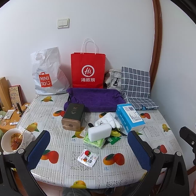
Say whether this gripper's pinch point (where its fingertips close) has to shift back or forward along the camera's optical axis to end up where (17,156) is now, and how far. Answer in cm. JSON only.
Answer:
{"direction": "back", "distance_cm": 8.4}

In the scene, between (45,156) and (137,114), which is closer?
(45,156)

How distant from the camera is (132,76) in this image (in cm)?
62.5

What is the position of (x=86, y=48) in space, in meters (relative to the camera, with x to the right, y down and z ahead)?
(-0.077, -0.381, 0.630)

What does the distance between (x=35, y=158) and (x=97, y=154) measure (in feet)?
0.951

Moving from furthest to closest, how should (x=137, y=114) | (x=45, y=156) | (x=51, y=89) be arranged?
1. (x=51, y=89)
2. (x=137, y=114)
3. (x=45, y=156)

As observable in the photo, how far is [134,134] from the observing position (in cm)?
9.6

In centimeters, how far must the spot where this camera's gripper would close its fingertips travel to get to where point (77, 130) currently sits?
28.1

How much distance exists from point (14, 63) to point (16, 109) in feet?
1.445

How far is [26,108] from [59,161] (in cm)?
71.7

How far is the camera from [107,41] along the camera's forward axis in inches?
24.46

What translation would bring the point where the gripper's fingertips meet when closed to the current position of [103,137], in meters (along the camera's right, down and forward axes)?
(0.034, 0.100, 0.191)

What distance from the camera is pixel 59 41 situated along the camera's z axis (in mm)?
563

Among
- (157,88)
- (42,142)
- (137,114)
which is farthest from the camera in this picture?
(157,88)

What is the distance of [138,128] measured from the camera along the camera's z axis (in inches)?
15.32

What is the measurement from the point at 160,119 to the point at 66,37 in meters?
0.881

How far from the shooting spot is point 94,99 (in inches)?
23.36

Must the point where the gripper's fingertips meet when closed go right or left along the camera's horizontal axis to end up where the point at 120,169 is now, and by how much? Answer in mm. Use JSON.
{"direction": "right", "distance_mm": 102}

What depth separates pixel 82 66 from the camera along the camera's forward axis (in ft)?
1.922

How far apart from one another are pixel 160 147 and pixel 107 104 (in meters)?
0.394

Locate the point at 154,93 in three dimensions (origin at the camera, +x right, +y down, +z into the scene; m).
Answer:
(0.554, -0.053, 0.794)

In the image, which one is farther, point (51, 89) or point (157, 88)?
point (157, 88)

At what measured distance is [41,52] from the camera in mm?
410

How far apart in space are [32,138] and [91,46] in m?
0.699

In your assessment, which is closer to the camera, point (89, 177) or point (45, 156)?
point (89, 177)

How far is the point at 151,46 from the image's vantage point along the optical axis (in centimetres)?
66.4

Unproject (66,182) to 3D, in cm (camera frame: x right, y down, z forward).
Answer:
(-9.4, 26.5, 18.9)
